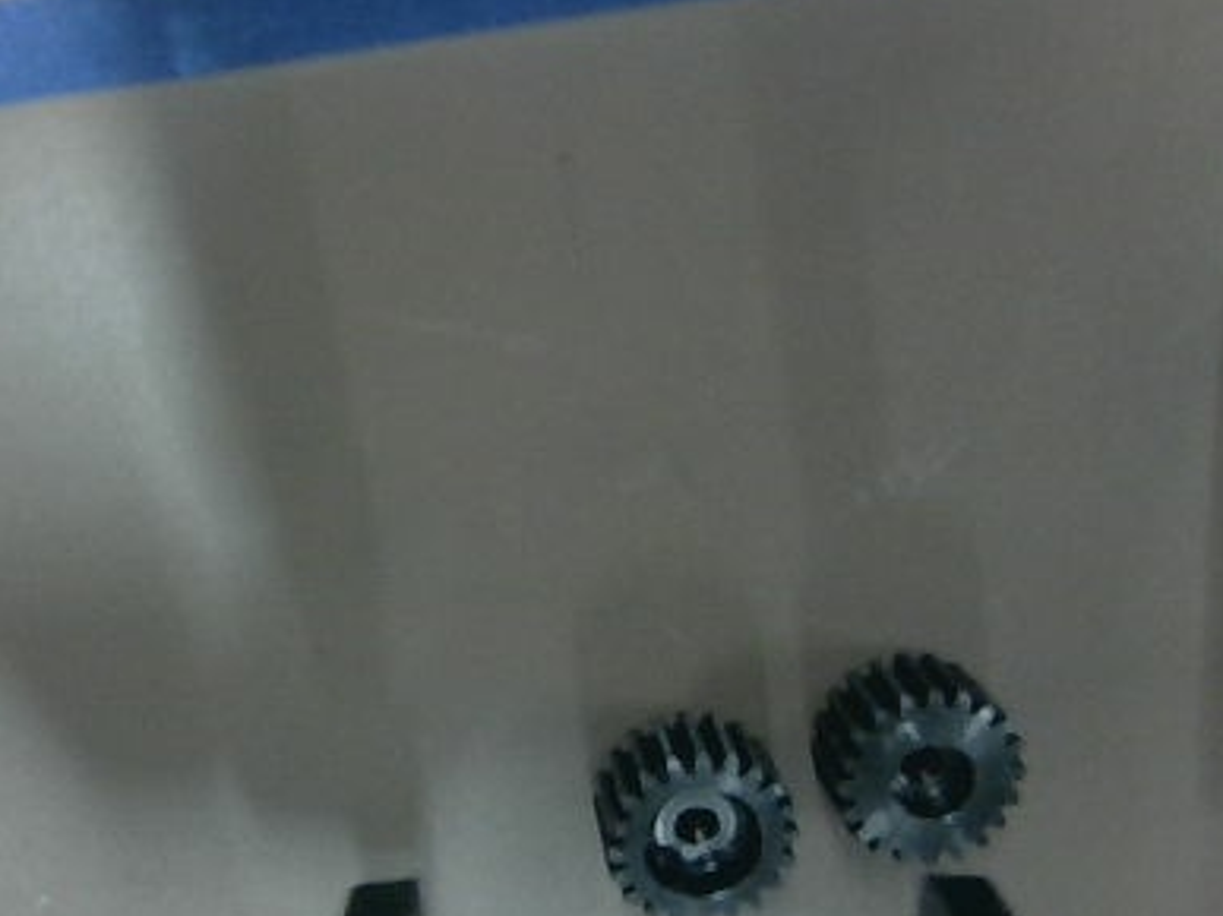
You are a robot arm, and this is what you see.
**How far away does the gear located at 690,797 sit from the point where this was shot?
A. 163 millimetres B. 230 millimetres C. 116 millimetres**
A

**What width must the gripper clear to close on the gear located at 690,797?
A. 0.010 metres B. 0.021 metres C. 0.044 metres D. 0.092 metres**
B

